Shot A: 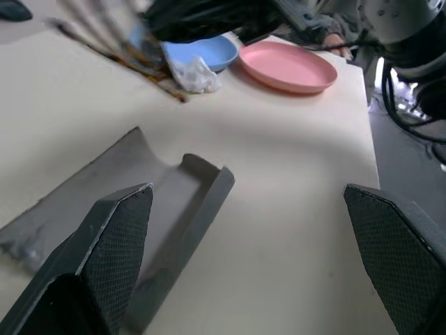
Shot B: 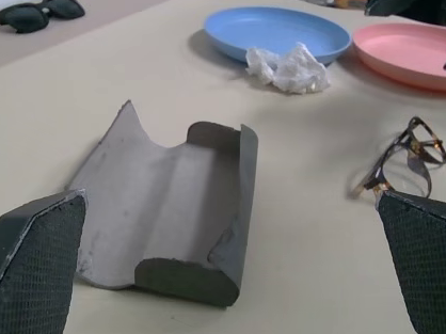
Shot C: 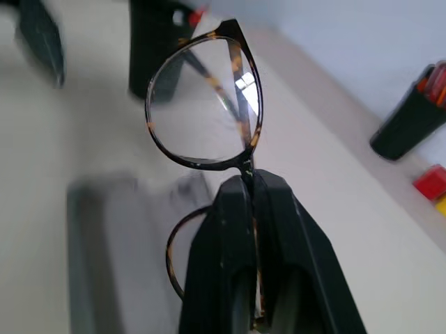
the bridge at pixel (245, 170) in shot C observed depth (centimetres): 10.8
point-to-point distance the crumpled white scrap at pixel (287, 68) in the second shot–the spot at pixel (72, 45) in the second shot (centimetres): 28.5
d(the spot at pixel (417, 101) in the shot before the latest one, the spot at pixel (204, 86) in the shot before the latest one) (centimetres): 22.8
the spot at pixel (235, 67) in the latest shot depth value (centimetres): 11.5
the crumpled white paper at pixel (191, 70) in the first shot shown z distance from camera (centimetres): 41.4
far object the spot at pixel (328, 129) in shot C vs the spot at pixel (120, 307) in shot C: spot at pixel (328, 129) in shot C
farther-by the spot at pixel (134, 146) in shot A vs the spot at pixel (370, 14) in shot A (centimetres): 7.0
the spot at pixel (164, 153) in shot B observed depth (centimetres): 34.5
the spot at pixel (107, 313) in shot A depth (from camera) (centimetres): 6.4
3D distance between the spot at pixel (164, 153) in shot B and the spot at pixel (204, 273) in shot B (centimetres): 15.1
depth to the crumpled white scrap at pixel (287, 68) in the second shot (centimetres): 45.3
